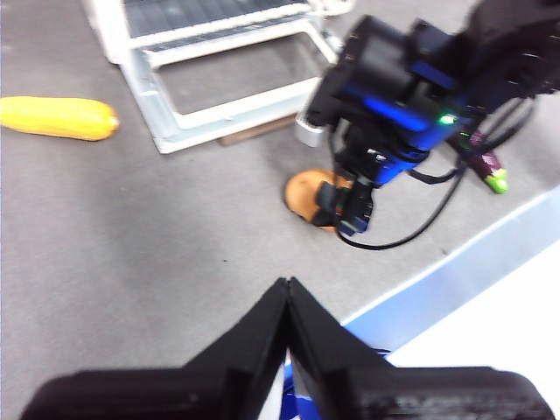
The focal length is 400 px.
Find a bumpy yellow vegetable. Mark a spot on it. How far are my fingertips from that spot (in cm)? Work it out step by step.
Where the fingertips would meet: pixel (289, 306), depth ≈ 12.3 cm
Bumpy yellow vegetable: pixel (61, 117), depth ≈ 43.8 cm
Ahead = object depth - fingertip depth = 43.8 - 12.3 = 31.5 cm
Right of the fingertips ≈ -24.7 cm
Down from the fingertips ≈ -13.2 cm
Distance = sqrt(ahead^2 + right^2 + down^2) = sqrt(31.5^2 + (-24.7)^2 + (-13.2)^2) = 42.1 cm
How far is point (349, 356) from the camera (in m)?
0.082
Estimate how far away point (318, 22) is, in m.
0.569
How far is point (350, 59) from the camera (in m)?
0.295
